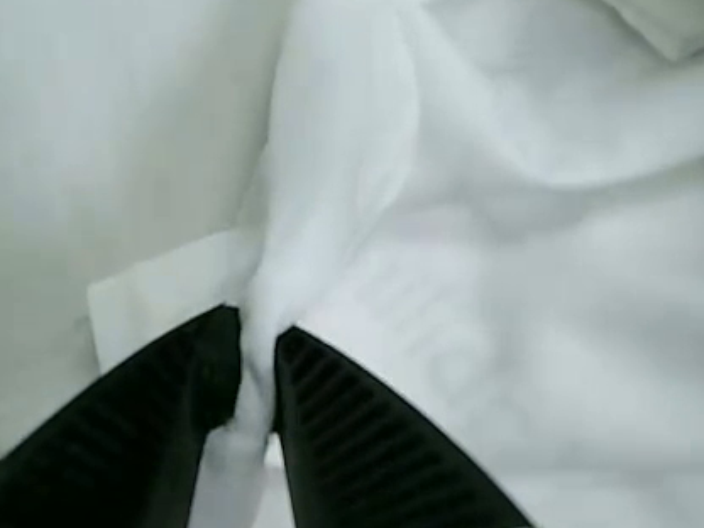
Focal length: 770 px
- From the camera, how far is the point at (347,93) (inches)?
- 7 inches
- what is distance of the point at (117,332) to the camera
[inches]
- 8 inches
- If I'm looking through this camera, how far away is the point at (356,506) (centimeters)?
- 9 centimeters
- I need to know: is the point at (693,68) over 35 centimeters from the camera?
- no
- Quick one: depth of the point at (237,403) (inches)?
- 5 inches
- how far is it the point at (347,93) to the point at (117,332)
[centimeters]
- 9 centimeters
